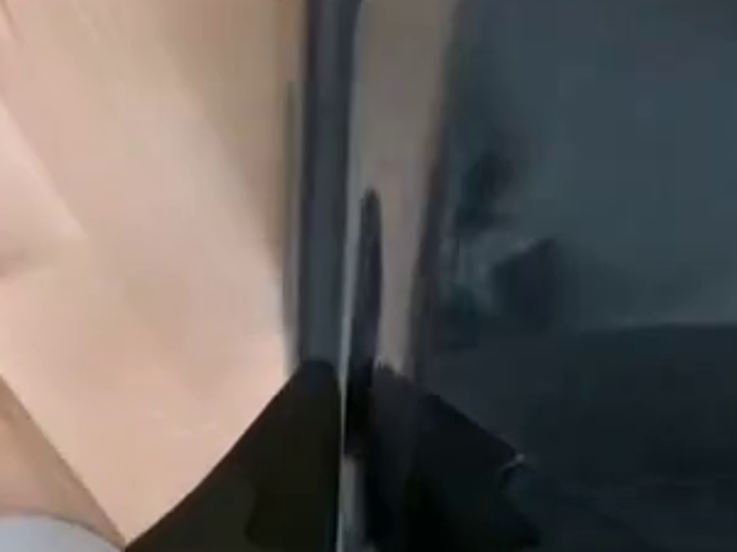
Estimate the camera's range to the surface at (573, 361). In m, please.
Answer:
Around 0.236m
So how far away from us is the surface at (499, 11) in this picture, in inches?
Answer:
Around 7.9in
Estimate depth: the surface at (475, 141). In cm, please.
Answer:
Around 21.1cm
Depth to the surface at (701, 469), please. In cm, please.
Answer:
Around 25.3cm
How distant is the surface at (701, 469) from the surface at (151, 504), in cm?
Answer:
Around 17.1cm
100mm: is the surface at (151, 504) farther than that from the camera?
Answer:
Yes
